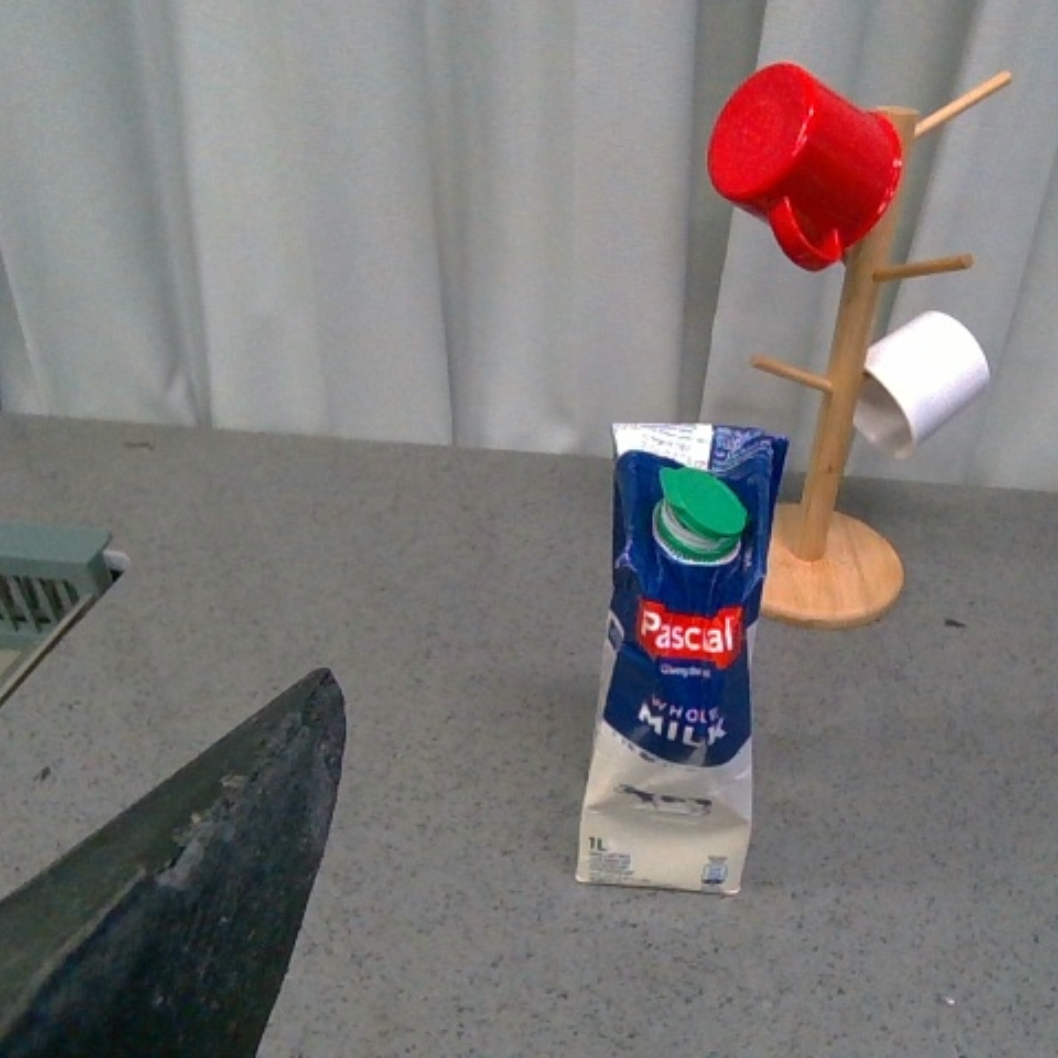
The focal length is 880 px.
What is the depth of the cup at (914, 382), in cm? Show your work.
Actual span ≈ 6.2 cm
Endpoints: (879, 342), (948, 420)
Span in pixels = √((948 − 879)² + (420 − 342)²) = 104 px
Distance from the camera = focal length × actual span / span in pixels = 880 × 6.2 / 104 = 52.5 cm
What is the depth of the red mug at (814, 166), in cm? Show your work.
Actual span ≈ 9.1 cm
Endpoints: (735, 94), (875, 222)
Span in pixels = √((875 − 735)² + (222 − 94)²) = 190 px
Distance from the camera = focal length × actual span / span in pixels = 880 × 9.1 / 190 = 42.1 cm
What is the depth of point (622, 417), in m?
0.701
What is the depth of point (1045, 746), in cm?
48.1
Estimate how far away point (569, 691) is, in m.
0.498
